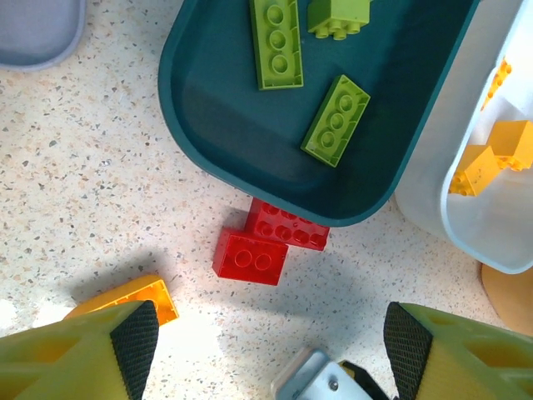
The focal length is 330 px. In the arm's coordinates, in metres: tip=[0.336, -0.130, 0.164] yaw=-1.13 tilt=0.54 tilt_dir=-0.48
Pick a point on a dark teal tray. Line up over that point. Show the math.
Dark teal tray: pixel (241, 132)
Where the gripper would land: (180, 217)
Gap right in the image: about 0.046 m
Gap up in the image: about 0.059 m
Image right, in the arm's axes = (cos(yaw), sin(yaw)) = (cos(-1.13), sin(-1.13)) = (0.427, -0.904)
Image up, in the arm's axes = (-sin(yaw), cos(yaw)) = (0.904, 0.427)
Move = gap right * image right + gap up * image up = 0.046 * (0.427, -0.904) + 0.059 * (0.904, 0.427) = (0.073, -0.016) m
Target = tip + move = (0.336, -0.130) + (0.073, -0.016) = (0.409, -0.146) m
Distance to move = sqrt(0.073^2 + (-0.016)^2) = 0.075 m
Lined up to begin with (within 0.02 m)? 0.075 >= 0.02, so no
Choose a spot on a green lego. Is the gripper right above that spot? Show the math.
Green lego: pixel (328, 137)
Where the gripper would land: (180, 217)
Gap right in the image: about 0.113 m
Gap up in the image: about 0.057 m
Image right, in the arm's axes = (cos(yaw), sin(yaw)) = (cos(-1.13), sin(-1.13)) = (0.427, -0.904)
Image up, in the arm's axes = (-sin(yaw), cos(yaw)) = (0.904, 0.427)
Move = gap right * image right + gap up * image up = 0.113 * (0.427, -0.904) + 0.057 * (0.904, 0.427) = (0.100, -0.078) m
Target = tip + move = (0.336, -0.130) + (0.100, -0.078) = (0.436, -0.208) m
Distance to move = sqrt(0.100^2 + (-0.078)^2) = 0.127 m
Lined up (within 0.02 m)? 0.127 >= 0.02, so no
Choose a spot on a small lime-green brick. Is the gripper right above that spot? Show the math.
Small lime-green brick: pixel (339, 18)
Where the gripper would land: (180, 217)
Gap right in the image: about 0.103 m
Gap up in the image: about 0.135 m
Image right, in the arm's axes = (cos(yaw), sin(yaw)) = (cos(-1.13), sin(-1.13)) = (0.427, -0.904)
Image up, in the arm's axes = (-sin(yaw), cos(yaw)) = (0.904, 0.427)
Move = gap right * image right + gap up * image up = 0.103 * (0.427, -0.904) + 0.135 * (0.904, 0.427) = (0.166, -0.035) m
Target = tip + move = (0.336, -0.130) + (0.166, -0.035) = (0.502, -0.165) m
Distance to move = sqrt(0.166^2 + (-0.035)^2) = 0.170 m
Lined up (within 0.02 m)? 0.170 >= 0.02, so no
